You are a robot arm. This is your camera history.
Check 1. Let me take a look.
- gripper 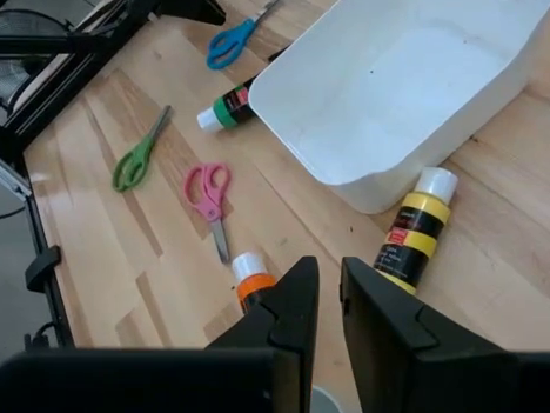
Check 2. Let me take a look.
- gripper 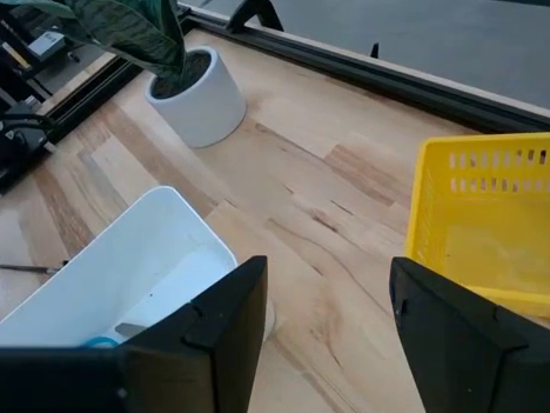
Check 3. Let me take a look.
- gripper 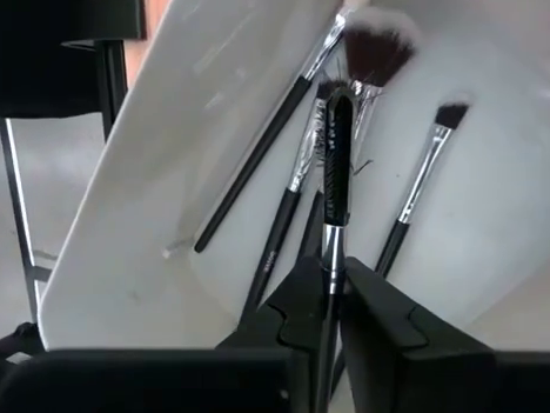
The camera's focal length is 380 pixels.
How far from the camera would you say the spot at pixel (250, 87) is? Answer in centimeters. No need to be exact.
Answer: about 17 cm
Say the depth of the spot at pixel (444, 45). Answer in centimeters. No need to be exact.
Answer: about 14 cm
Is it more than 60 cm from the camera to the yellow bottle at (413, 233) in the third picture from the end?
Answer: no
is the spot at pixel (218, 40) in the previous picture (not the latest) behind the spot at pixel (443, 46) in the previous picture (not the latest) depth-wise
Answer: no
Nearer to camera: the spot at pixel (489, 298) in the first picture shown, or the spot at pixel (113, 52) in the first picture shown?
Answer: the spot at pixel (489, 298) in the first picture shown
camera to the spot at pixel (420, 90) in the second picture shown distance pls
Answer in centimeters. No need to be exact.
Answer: about 36 cm
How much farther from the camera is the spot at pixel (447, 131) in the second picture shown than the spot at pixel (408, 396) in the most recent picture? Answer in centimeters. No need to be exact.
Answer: 28 cm
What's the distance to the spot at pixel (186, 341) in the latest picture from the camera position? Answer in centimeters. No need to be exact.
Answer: about 17 cm
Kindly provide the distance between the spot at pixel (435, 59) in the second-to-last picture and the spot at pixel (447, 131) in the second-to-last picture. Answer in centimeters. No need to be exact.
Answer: about 148 cm
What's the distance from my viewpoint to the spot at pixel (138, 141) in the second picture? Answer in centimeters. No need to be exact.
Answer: about 54 cm
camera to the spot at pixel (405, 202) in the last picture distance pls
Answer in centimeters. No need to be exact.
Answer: about 15 cm
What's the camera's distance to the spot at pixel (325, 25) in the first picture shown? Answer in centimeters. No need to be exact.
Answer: about 31 cm
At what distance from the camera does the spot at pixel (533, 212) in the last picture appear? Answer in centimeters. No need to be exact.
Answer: about 14 cm
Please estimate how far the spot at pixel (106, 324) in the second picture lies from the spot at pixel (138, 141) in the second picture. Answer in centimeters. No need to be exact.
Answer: about 27 cm
